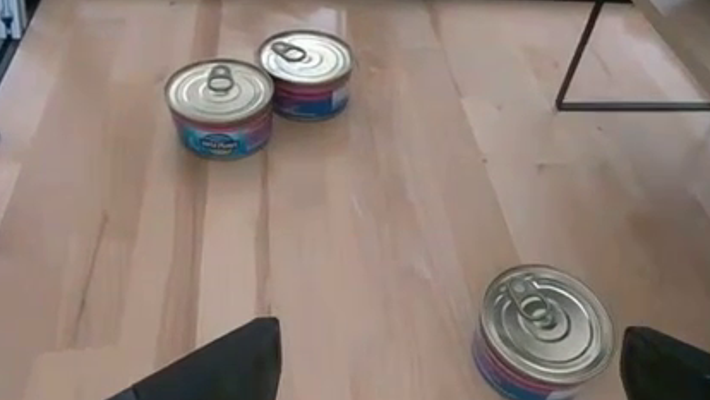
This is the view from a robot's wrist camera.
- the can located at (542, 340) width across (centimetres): 8.8
